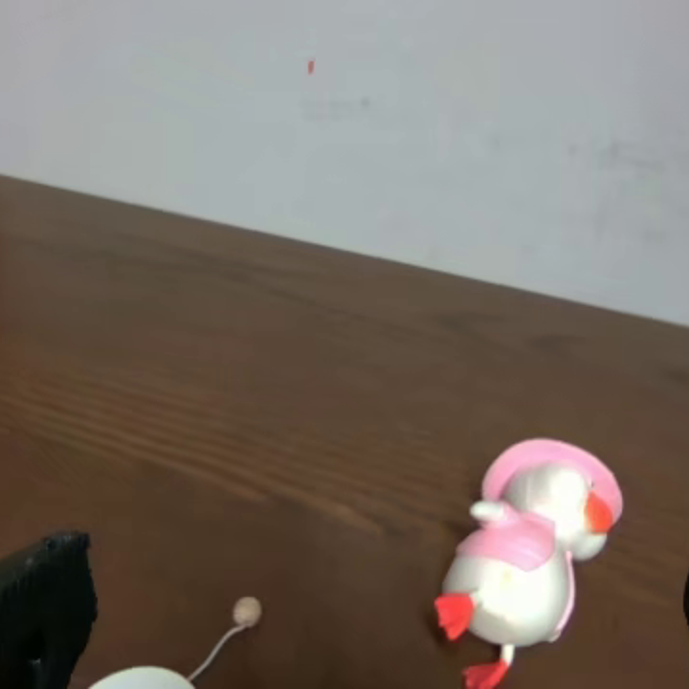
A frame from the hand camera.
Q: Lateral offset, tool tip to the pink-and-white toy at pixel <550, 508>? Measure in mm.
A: 79mm to the right
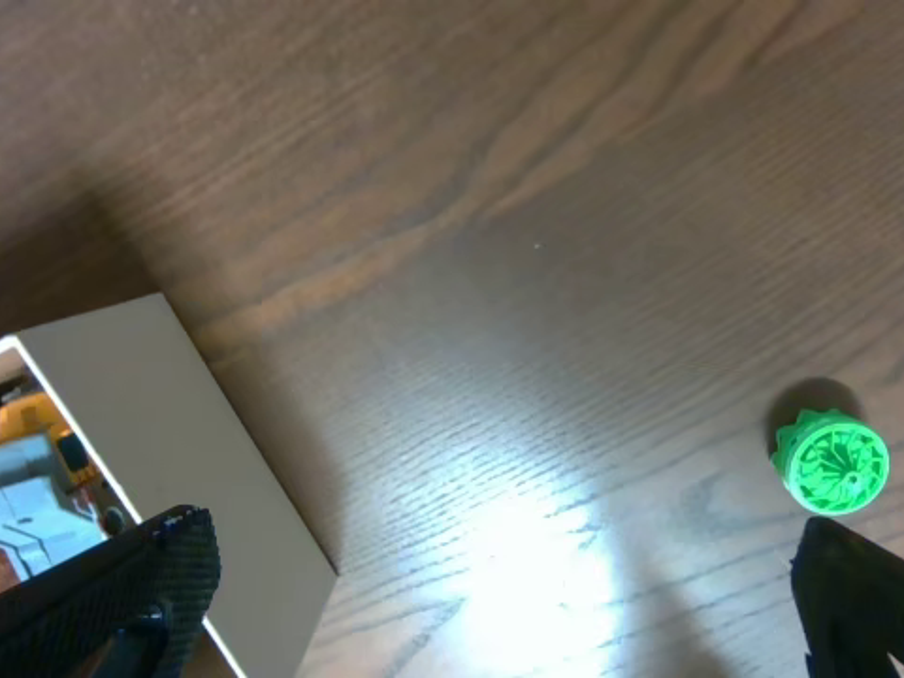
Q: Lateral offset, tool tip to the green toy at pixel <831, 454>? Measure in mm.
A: 168mm to the right
